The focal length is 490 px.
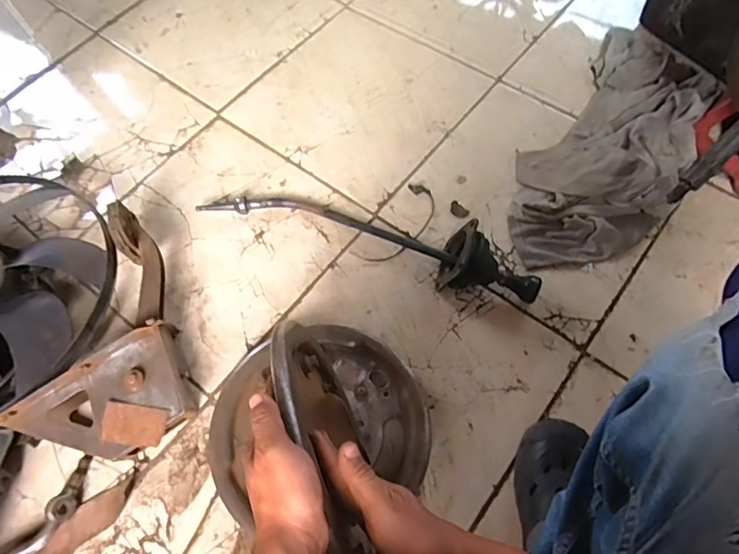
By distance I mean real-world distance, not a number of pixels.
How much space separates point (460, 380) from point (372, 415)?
0.462 feet

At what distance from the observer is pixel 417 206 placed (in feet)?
2.815

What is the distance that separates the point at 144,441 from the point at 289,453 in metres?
0.400

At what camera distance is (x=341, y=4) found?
3.468 ft

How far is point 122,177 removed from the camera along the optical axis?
911 millimetres

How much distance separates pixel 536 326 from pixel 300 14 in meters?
0.803

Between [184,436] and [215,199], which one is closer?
[184,436]

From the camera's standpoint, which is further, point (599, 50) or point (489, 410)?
point (599, 50)

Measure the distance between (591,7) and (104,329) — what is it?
1.105m

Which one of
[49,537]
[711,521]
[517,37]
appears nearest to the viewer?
[711,521]

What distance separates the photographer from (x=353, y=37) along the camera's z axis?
1016 mm

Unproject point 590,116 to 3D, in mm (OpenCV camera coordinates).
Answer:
(401, -291, 897)

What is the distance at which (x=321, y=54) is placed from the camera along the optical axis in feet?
3.283

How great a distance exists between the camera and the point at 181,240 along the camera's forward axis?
0.849m

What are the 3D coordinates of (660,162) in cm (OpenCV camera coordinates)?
(49.0, -19.2, 83.0)

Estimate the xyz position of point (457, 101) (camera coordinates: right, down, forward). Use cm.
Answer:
(16.8, -33.4, 94.2)

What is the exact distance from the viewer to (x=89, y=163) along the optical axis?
92.5 centimetres

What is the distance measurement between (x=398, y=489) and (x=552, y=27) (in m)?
0.971

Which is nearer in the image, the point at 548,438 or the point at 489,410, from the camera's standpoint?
the point at 548,438

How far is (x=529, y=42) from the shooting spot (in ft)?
3.261

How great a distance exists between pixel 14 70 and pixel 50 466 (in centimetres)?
80.1

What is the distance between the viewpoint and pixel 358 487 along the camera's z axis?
0.376m

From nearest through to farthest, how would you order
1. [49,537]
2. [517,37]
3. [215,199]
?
[49,537]
[215,199]
[517,37]
